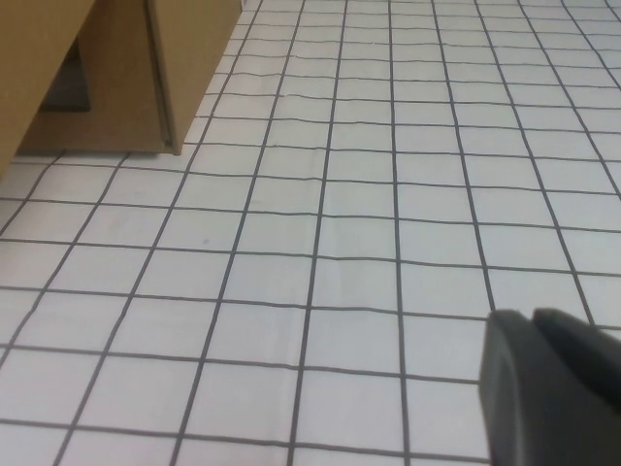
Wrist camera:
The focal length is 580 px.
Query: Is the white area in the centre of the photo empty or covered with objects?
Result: Empty
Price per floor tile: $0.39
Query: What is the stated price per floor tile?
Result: $0.39
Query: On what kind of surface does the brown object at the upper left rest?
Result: The brown object rests on a white surface marked with a grid of dark lines.
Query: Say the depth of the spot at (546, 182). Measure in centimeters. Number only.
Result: 37.5
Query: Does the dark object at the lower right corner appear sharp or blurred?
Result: Blurred
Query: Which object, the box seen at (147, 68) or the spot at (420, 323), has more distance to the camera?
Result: box seen at (147, 68)
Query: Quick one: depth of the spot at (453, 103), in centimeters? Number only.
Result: 45.7
